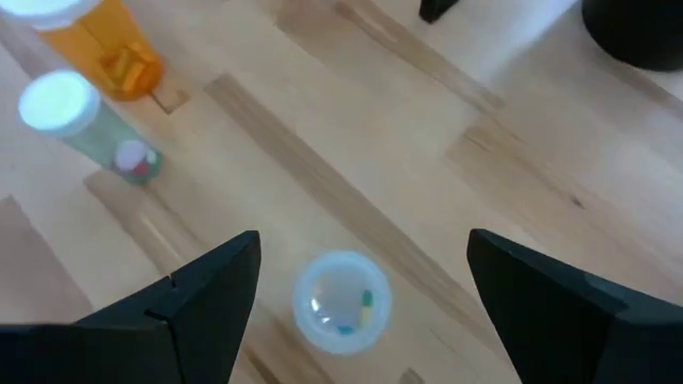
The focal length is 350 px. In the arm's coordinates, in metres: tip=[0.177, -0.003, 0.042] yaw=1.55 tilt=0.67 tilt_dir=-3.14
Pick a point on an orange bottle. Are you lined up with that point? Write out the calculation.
Orange bottle: at (101, 48)
Spot straight below the gripper: (362, 265)
Offset right in the picture ≈ -0.131 m
Offset up in the picture ≈ 0.101 m
Picture right, in the arm's axes = (cos(yaw), sin(yaw)) = (cos(1.55), sin(1.55)) = (0.021, 1.000)
Picture up, in the arm's axes = (-sin(yaw), cos(yaw)) = (-1.000, 0.021)
Move = offset right × picture right + offset up × picture up = -0.131 × (0.021, 1.000) + 0.101 × (-1.000, 0.021) = (-0.104, -0.129) m
Goal = tip + move = (0.177, -0.003) + (-0.104, -0.129) = (0.073, -0.132) m
Distance to move = √((-0.104)² + (-0.129)²) = 0.166 m
Lined up (within 0.02 m)? 0.166 ≥ 0.02, so no
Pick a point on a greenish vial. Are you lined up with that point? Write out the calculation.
Greenish vial: at (92, 127)
Spot straight below the gripper: (362, 265)
Offset right in the picture ≈ -0.113 m
Offset up in the picture ≈ 0.050 m
Picture right, in the arm's axes = (cos(yaw), sin(yaw)) = (cos(1.55), sin(1.55)) = (0.021, 1.000)
Picture up, in the arm's axes = (-sin(yaw), cos(yaw)) = (-1.000, 0.021)
Move = offset right × picture right + offset up × picture up = -0.113 × (0.021, 1.000) + 0.050 × (-1.000, 0.021) = (-0.052, -0.112) m
Goal = tip + move = (0.177, -0.003) + (-0.052, -0.112) = (0.125, -0.115) m
Distance to move = √((-0.052)² + (-0.112)²) = 0.123 m
Lined up (within 0.02 m)? 0.123 ≥ 0.02, so no
